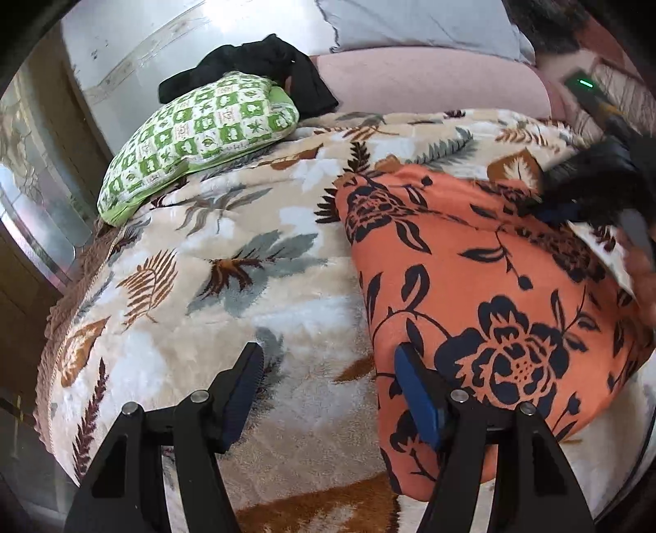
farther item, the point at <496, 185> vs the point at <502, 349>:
the point at <496, 185>
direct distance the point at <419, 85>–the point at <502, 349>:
58.6 centimetres
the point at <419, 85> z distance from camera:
41.0 centimetres
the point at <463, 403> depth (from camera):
6.9 centimetres
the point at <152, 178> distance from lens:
39.6 centimetres
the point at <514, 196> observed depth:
19.6 centimetres
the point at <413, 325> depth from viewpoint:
11.5 centimetres
